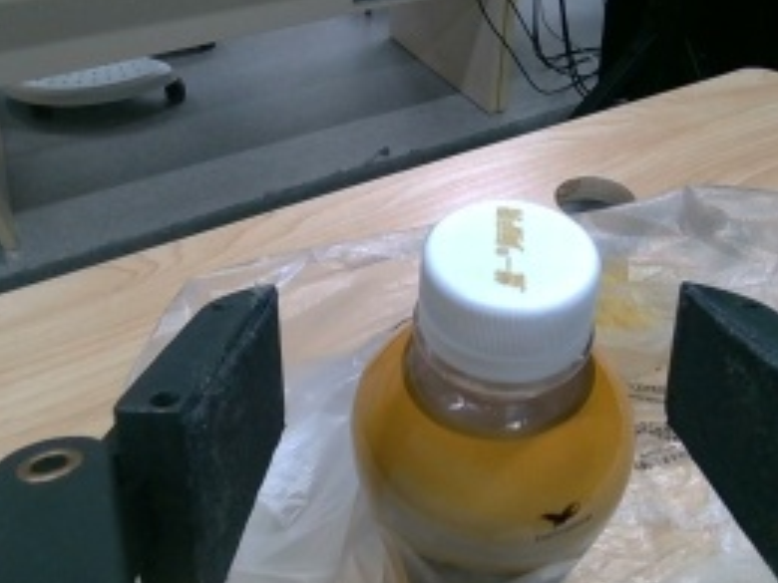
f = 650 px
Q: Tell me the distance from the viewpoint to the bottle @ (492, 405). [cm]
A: Estimated at 11.2 cm.
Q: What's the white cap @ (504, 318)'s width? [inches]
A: My estimate is 1.1 in.
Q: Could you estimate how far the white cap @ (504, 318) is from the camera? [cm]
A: Its depth is about 9.9 cm.
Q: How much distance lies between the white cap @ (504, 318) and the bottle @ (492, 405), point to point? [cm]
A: Around 2.0 cm.
